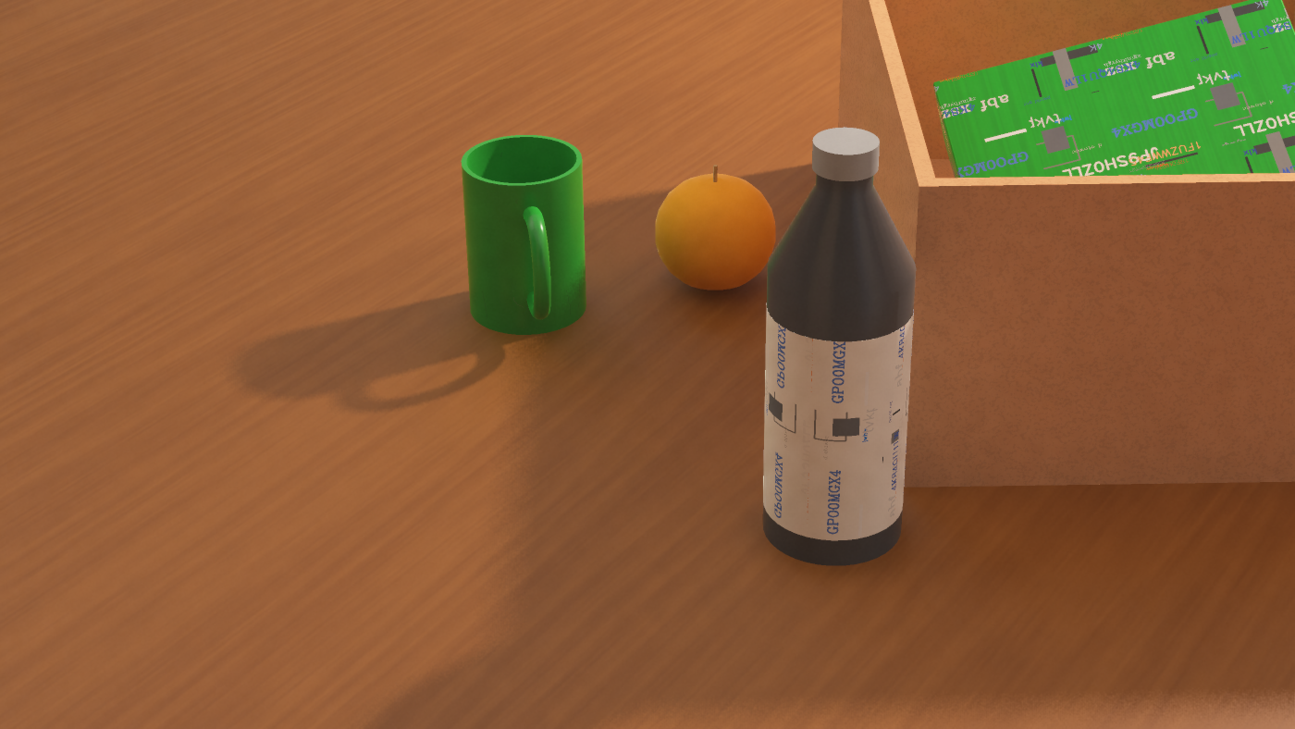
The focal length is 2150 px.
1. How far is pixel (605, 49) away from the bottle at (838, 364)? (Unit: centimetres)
68.9
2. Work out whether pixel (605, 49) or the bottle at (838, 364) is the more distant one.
pixel (605, 49)
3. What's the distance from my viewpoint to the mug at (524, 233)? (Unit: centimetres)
121.3
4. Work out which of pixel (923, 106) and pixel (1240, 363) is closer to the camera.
pixel (1240, 363)
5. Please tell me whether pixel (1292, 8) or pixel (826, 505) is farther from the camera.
pixel (1292, 8)
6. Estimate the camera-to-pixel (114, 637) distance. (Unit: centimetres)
100.2
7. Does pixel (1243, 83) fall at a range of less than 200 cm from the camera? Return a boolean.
true
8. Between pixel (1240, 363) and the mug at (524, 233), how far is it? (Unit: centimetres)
39.8
